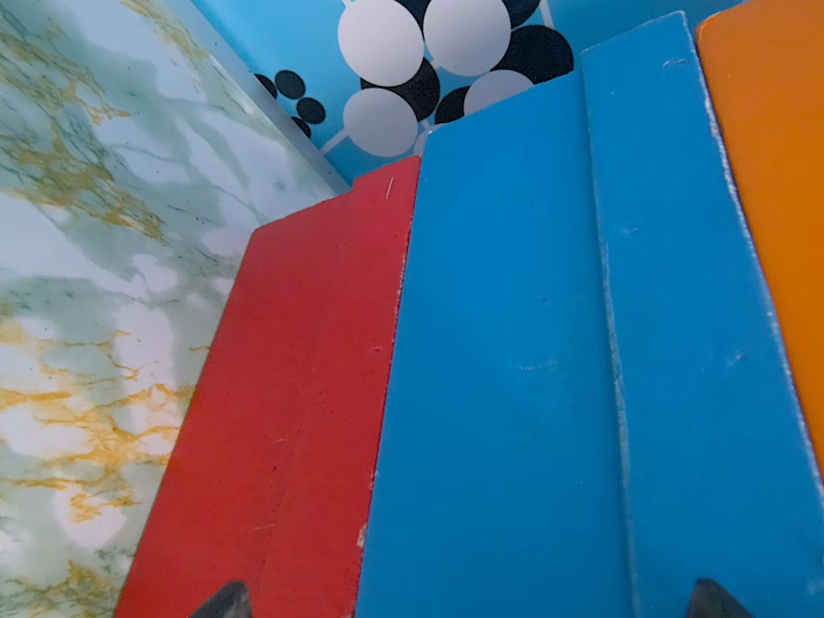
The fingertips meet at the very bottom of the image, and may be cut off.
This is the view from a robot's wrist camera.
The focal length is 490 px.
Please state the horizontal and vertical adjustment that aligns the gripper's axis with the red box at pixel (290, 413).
Shift 0.069m left and 0.030m down.
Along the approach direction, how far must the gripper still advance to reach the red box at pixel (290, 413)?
0.102m or so.
